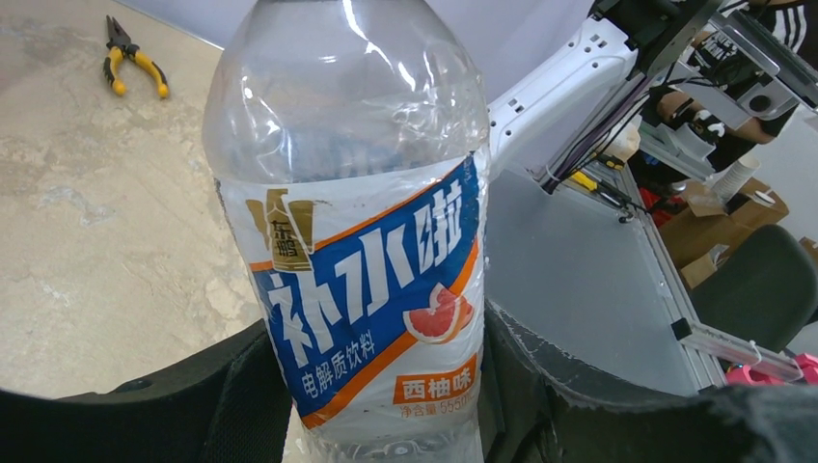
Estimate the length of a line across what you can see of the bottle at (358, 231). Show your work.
Real span ≈ 5.2 cm
Opposite edges: (232, 231), (483, 231)
Span in the image = 483 − 232 = 251 px
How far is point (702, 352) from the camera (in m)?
0.649
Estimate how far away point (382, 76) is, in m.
0.079
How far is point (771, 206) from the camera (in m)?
1.849
